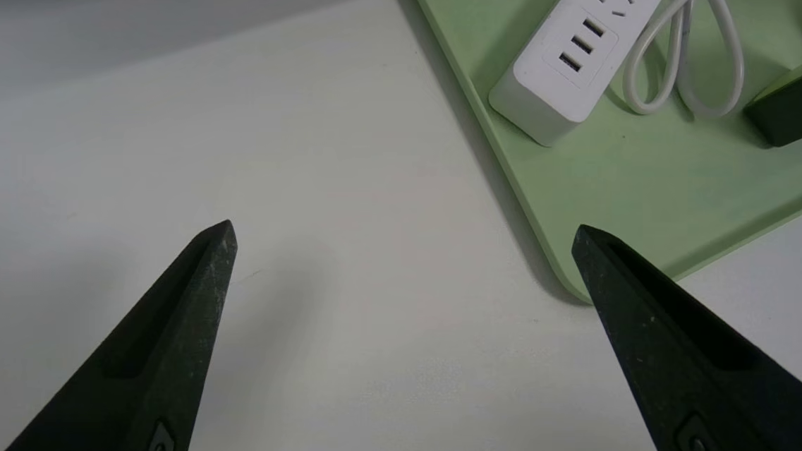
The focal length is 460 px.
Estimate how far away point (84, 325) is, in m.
0.21
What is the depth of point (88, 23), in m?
0.24
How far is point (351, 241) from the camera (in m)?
0.24
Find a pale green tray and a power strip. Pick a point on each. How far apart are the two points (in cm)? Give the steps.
Pale green tray: at (673, 181), depth ≈ 27.3 cm
Power strip: at (551, 85), depth ≈ 23.7 cm
Difference in the image plane ≈ 9.9 cm
Depth difference = 27.3 − 23.7 = 3.6 cm
Straight-line distance = √(difference in the image plane² + depth difference²) = √(9.9² + 3.6²) = 10.5 cm
